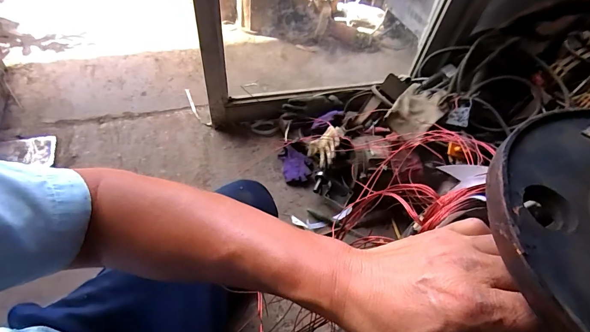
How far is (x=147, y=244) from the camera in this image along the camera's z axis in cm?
27.8

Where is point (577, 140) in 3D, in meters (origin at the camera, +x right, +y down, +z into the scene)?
(0.201, -0.018, 0.241)

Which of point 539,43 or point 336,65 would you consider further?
point 336,65

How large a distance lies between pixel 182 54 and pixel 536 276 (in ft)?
4.702

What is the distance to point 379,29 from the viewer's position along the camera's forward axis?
1529 millimetres

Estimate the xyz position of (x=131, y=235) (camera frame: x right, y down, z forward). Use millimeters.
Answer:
(-135, 58, 280)

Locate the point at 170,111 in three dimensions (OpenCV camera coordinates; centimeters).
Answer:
(-43.6, -19.3, 118.6)

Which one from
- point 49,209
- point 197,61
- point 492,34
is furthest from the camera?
point 197,61

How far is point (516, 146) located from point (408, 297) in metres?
0.127

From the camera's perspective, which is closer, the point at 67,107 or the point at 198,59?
the point at 67,107

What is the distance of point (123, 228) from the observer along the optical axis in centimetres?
28.0

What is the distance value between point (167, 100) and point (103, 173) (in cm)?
100.0

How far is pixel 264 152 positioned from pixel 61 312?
0.769m

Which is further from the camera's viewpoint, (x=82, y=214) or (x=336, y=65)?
(x=336, y=65)

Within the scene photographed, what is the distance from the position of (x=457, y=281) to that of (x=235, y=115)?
1.004 metres

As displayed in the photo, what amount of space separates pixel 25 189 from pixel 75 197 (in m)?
0.033

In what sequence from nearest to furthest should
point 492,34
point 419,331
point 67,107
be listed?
point 419,331 < point 492,34 < point 67,107

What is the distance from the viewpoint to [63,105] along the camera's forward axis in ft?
3.835

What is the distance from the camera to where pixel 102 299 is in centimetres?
42.7

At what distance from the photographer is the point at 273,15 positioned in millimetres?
902

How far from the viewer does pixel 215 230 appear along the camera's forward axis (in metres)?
0.262

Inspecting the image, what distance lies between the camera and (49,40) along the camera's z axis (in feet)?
4.362

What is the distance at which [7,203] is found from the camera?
239mm
